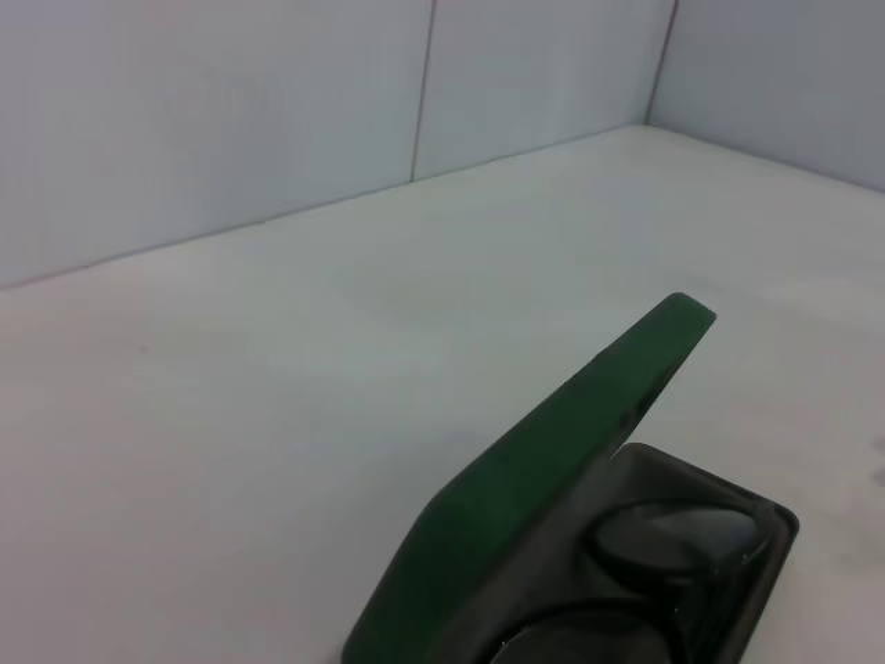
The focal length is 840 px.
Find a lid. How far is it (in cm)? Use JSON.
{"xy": [462, 536], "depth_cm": 16.4}
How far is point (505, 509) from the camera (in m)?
0.17
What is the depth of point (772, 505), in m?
0.29
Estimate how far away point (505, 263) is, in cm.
49.0
